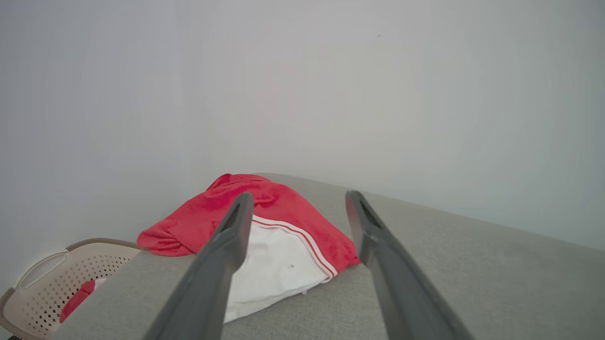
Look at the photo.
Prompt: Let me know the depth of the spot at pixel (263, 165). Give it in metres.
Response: Roughly 0.767 metres from the viewpoint.

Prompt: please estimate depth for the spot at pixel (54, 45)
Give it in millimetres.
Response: About 434 millimetres.

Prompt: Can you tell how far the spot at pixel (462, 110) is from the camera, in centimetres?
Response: Close to 55.2 centimetres.

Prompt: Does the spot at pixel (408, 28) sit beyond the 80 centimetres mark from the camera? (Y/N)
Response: N

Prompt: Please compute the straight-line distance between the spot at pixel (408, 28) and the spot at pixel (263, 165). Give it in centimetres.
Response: About 54.0 centimetres apart.

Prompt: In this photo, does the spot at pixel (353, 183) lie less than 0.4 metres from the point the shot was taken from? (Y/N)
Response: N

